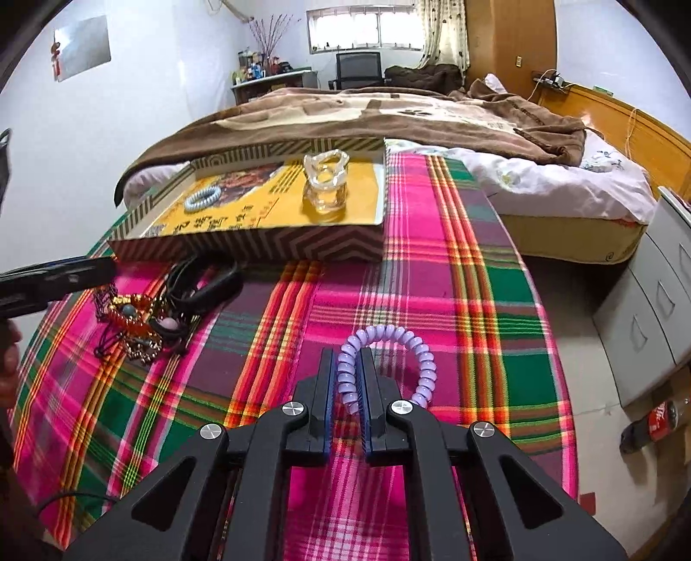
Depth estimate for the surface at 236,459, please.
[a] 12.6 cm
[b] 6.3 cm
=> [b]
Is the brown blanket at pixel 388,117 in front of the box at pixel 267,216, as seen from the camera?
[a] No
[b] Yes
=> [a]
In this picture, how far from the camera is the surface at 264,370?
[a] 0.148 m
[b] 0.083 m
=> [a]
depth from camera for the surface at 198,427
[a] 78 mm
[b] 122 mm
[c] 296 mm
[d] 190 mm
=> [b]
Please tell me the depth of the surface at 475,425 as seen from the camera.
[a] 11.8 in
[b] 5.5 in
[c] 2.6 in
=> [c]
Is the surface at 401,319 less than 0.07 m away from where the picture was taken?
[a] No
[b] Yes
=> [a]
